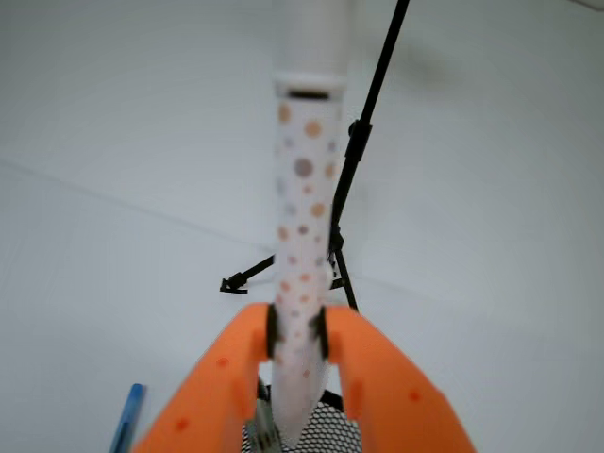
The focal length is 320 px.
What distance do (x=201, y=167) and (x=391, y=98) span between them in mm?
274

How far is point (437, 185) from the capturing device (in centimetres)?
43.6

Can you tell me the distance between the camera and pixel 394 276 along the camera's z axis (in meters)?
0.48

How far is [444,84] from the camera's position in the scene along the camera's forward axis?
1.304 ft

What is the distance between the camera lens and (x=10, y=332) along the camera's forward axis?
0.816 feet

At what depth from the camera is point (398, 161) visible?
1.411ft

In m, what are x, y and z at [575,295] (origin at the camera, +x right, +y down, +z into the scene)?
(0.377, 0.091, 0.461)

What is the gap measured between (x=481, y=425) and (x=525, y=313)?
245 mm

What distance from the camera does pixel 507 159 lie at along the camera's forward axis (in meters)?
0.42

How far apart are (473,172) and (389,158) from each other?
112 mm

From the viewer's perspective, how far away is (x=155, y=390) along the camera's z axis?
241mm

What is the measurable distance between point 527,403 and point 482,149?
0.30 m

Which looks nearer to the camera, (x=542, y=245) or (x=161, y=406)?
(x=161, y=406)

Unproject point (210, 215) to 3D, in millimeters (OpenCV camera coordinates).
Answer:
(-151, -25, 477)

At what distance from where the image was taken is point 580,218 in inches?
16.99

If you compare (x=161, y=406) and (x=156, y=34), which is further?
(x=156, y=34)

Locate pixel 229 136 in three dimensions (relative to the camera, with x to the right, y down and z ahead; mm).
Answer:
(-115, -133, 445)

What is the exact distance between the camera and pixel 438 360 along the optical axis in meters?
0.37

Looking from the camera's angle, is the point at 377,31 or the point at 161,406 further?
the point at 377,31

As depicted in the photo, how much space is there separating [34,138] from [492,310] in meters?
0.72

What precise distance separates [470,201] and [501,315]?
0.592 ft
